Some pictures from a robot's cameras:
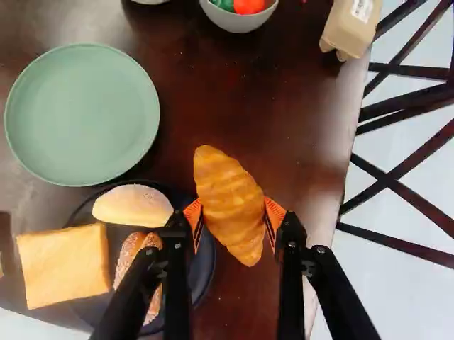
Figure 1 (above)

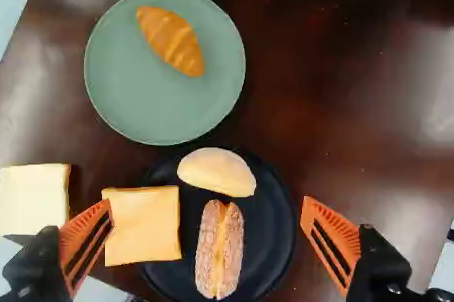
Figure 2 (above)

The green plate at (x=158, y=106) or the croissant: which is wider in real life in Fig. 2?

The green plate

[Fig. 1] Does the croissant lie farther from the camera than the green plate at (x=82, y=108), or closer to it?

Closer

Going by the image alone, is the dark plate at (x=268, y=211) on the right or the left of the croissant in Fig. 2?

Right

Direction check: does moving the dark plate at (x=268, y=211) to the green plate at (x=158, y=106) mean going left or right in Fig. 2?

Left

